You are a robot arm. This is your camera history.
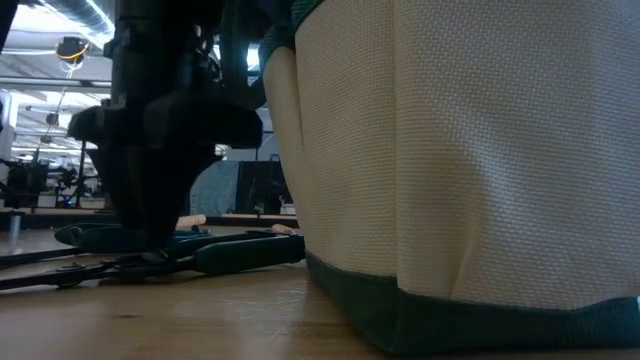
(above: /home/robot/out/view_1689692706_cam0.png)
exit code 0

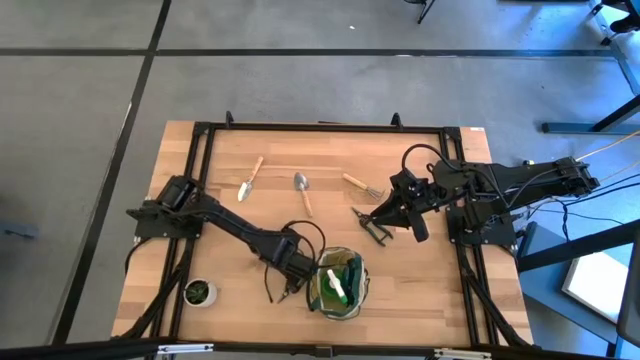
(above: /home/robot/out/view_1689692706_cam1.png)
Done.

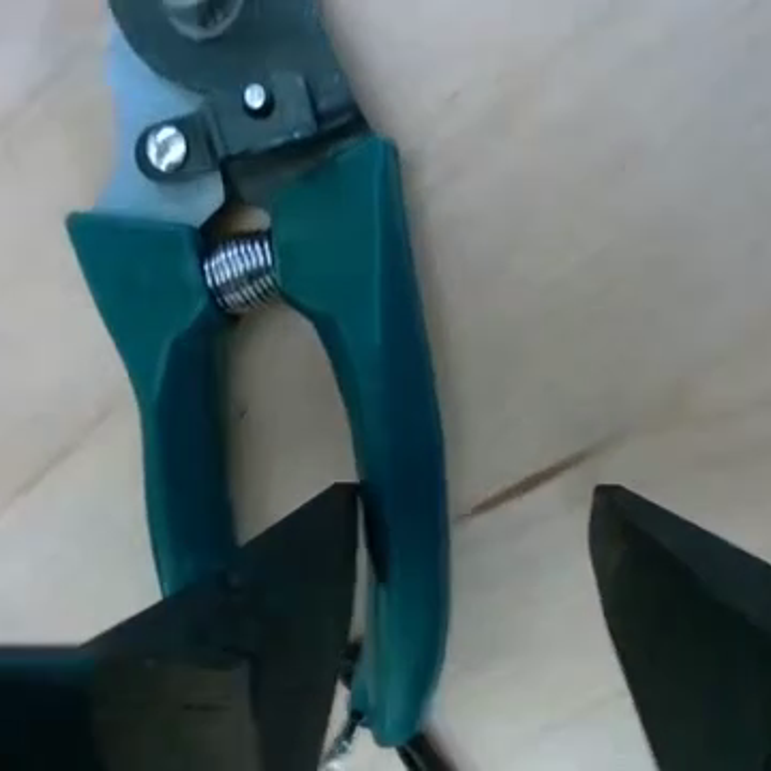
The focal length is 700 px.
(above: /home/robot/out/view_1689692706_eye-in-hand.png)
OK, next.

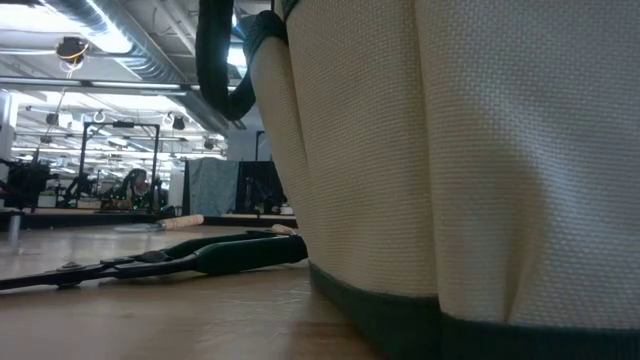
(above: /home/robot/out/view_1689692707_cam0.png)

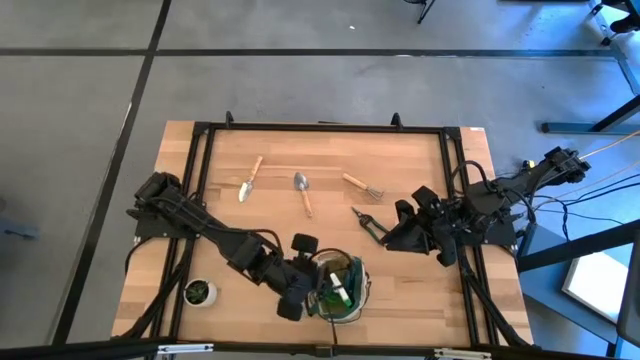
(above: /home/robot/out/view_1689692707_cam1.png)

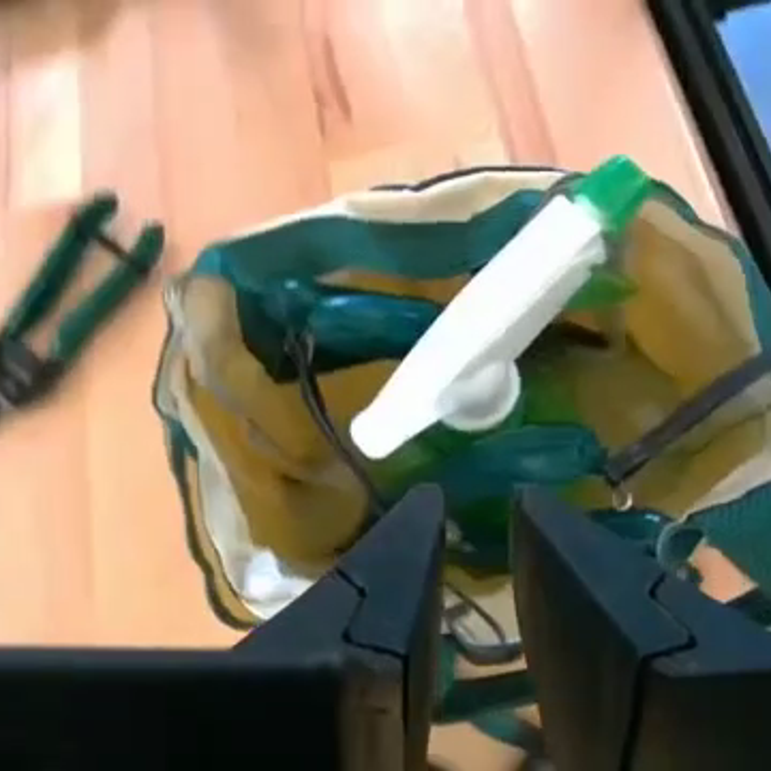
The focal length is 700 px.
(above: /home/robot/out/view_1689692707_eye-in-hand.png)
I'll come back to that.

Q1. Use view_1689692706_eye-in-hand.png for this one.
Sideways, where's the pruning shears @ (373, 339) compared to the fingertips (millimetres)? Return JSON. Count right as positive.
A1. {"right_mm": -15}

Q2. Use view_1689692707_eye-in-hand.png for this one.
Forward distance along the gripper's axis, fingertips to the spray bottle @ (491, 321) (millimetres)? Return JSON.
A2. {"answer_mm": 62}

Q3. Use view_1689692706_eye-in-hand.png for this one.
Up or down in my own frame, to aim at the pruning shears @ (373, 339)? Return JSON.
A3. {"answer": "up"}

